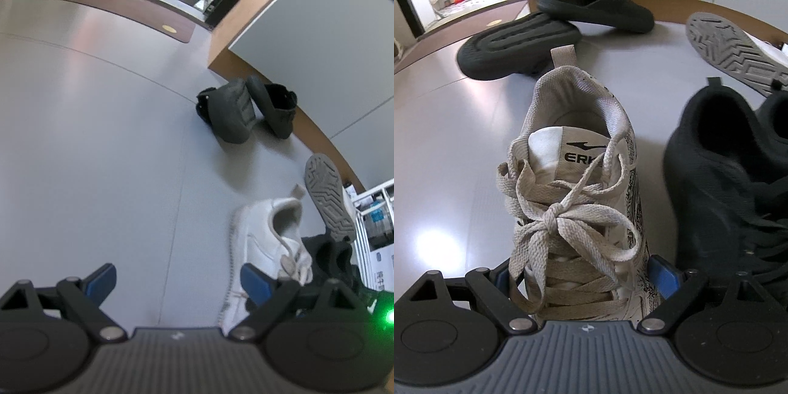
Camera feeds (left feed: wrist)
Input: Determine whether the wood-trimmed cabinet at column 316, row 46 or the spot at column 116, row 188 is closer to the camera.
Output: That's the spot at column 116, row 188.
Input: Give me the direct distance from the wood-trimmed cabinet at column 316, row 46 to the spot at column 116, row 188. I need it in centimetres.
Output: They're about 62.7 cm apart.
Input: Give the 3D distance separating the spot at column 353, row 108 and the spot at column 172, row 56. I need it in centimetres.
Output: roughly 60.1 cm
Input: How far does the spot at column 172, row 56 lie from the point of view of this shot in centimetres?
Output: Its depth is about 51.3 cm.
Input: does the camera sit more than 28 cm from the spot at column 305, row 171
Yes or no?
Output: Yes.
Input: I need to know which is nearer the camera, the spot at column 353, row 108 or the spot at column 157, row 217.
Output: The spot at column 157, row 217, it seems.
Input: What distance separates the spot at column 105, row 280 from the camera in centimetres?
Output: 11.3 cm or so.
